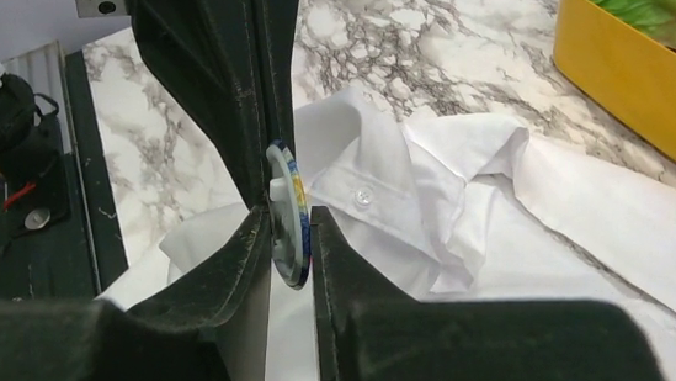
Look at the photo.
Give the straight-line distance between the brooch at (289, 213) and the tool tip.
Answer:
Around 0.015 metres, I'd say.
